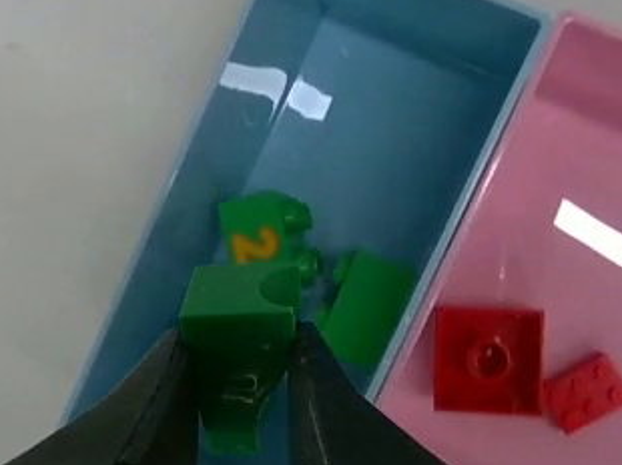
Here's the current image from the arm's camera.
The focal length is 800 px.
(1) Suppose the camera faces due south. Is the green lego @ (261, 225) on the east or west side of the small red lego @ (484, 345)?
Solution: east
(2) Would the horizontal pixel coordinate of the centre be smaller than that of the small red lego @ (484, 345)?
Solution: yes
